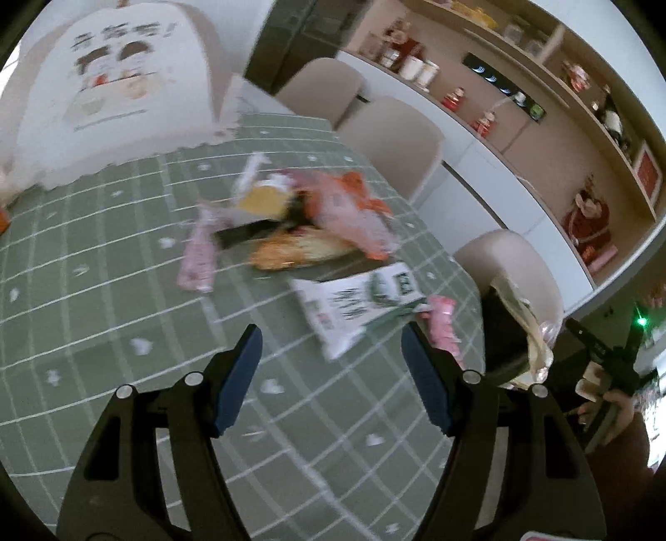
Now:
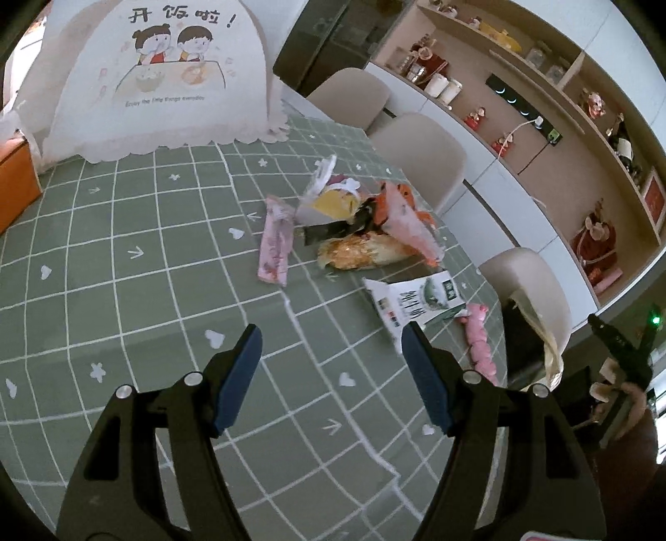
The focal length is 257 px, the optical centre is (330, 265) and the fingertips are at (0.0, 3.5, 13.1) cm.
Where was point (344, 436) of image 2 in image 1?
[268, 444]
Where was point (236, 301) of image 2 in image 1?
[157, 310]
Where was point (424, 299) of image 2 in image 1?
[369, 296]
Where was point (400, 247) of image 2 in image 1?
[338, 241]
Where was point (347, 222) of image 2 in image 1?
[272, 220]
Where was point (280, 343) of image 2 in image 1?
[199, 350]
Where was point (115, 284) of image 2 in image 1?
[65, 300]
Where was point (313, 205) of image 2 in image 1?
[239, 206]
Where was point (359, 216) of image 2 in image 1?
[286, 212]
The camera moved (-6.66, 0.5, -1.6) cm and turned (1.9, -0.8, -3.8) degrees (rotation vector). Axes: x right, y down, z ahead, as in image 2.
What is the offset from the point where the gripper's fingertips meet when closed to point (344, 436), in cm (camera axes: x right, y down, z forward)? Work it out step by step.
In image 1: (268, 444)
Lens distortion: too large to triangulate
Depth ≈ 17.1 cm
Right of the camera ≈ 1.1 cm
Down from the camera ≈ 13.7 cm
Offset = (right, down, depth) - fingertips = (1.1, 13.7, 17.1) - (0.0, 3.5, 13.1) = (1.1, 10.2, 4.0) cm
Would the fingertips close on that exact spot? no
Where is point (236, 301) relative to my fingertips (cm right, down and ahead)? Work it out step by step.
In image 1: (157, 310)
Lens distortion: too large to triangulate
Depth ≈ 19.7 cm
Right of the camera ≈ -7.7 cm
Down from the camera ≈ 3.0 cm
Offset = (right, down, depth) - fingertips = (-7.7, 3.0, 19.7) - (0.0, 3.5, 13.1) = (-7.7, -0.5, 6.6) cm
Would the fingertips close on that exact spot? no
